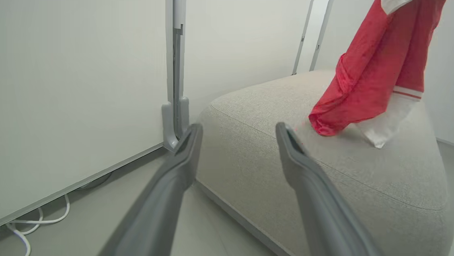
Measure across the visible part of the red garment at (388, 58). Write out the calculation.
Real span ≈ 12.7 cm
Opposite edges: (353, 39), (423, 78)
Span in pixels = √((423 − 353)² + (78 − 39)²) = 80 px
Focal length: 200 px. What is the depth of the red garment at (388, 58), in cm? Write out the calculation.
Distance = focal length × real span / span in pixels = 200 × 12.7 / 80 = 31.8 cm
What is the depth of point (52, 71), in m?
0.41
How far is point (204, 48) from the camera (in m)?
0.75
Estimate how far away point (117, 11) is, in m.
0.47
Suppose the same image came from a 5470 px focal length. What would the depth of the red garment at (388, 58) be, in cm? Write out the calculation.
Distance = focal length × real span / span in pixels = 5470 × 12.7 / 80 = 868.4 cm
